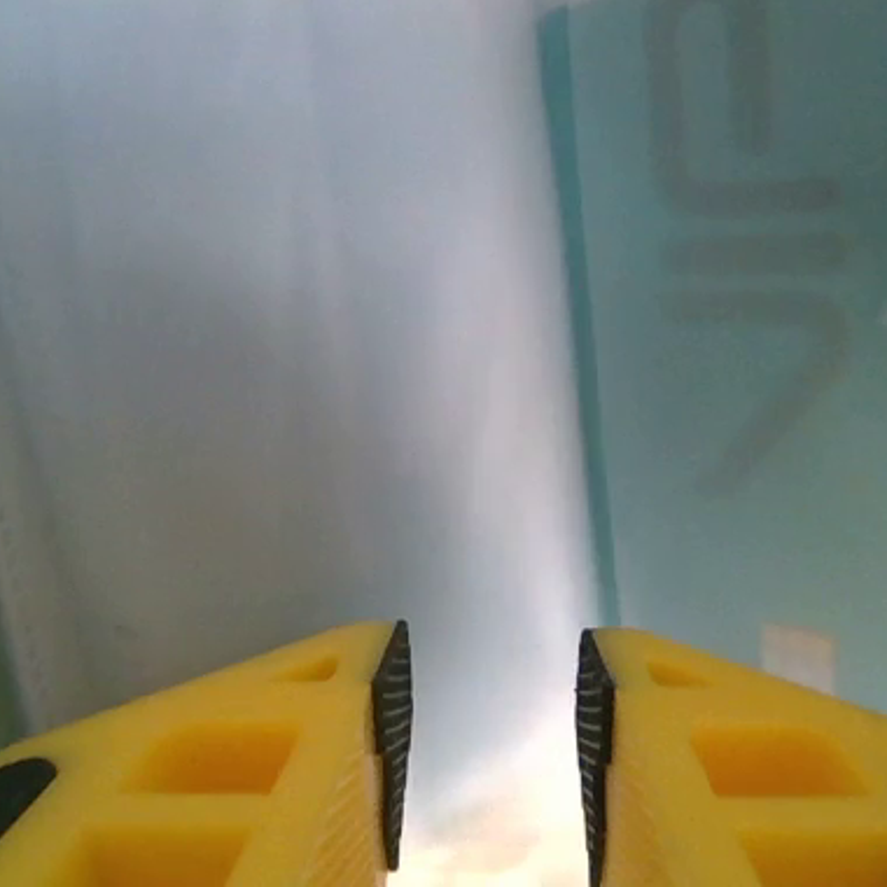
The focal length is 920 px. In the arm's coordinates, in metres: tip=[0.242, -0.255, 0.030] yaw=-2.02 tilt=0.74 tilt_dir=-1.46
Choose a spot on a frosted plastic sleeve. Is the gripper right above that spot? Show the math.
Frosted plastic sleeve: at (225, 302)
Where the gripper would land: (445, 639)
Offset right in the picture ≈ -0.023 m
Offset up in the picture ≈ 0.038 m
Picture right, in the arm's axes = (cos(yaw), sin(yaw)) = (cos(-2.02), sin(-2.02)) = (-0.434, -0.901)
Picture up, in the arm's axes = (-sin(yaw), cos(yaw)) = (0.901, -0.434)
Move = offset right × picture right + offset up × picture up = -0.023 × (-0.434, -0.901) + 0.038 × (0.901, -0.434) = (0.044, 0.004) m
New position = tip + move = (0.242, -0.255) + (0.044, 0.004) = (0.286, -0.251) m
Length of the move = √(0.044² + 0.004²) = 0.044 m
Lined up (within 0.02 m)? 0.044 ≥ 0.02, so no
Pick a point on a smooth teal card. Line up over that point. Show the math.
Smooth teal card: at (855, 302)
Where the gripper would land: (445, 639)
Offset right in the picture ≈ 0.024 m
Offset up in the picture ≈ 0.038 m
Picture right, in the arm's axes = (cos(yaw), sin(yaw)) = (cos(-2.02), sin(-2.02)) = (-0.434, -0.901)
Picture up, in the arm's axes = (-sin(yaw), cos(yaw)) = (0.901, -0.434)
Move = offset right × picture right + offset up × picture up = 0.024 × (-0.434, -0.901) + 0.038 × (0.901, -0.434) = (0.024, -0.038) m
New position = tip + move = (0.242, -0.255) + (0.024, -0.038) = (0.266, -0.293) m
Length of the move = √(0.024² + (-0.038)²) = 0.045 m
Lined up before moving (within 0.02 m)? 0.045 ≥ 0.02, so no
